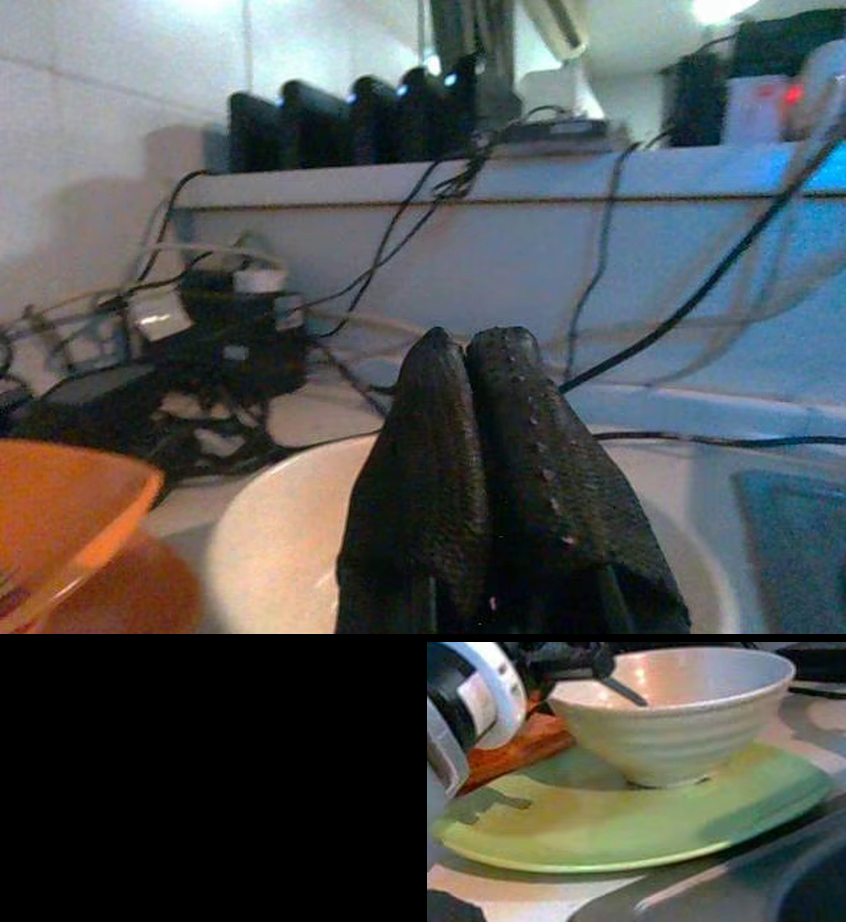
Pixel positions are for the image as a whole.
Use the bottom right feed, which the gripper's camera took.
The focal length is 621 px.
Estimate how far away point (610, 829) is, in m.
0.358
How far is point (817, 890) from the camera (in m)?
0.312
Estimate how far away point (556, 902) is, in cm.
30.5
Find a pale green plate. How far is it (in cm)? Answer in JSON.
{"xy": [624, 823], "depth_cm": 36.4}
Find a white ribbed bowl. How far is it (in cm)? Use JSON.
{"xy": [667, 712], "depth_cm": 34.0}
